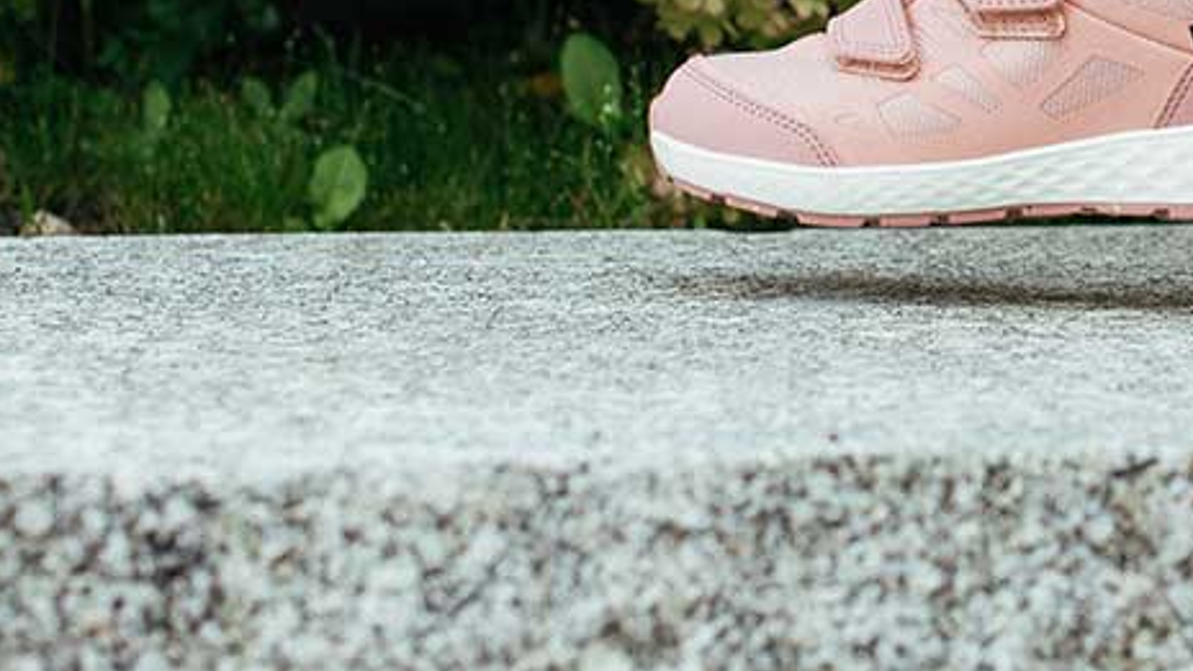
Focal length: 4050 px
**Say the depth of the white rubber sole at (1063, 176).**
116.9 cm.

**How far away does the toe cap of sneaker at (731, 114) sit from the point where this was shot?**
118.9 cm.

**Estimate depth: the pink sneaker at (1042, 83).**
117.1 cm.

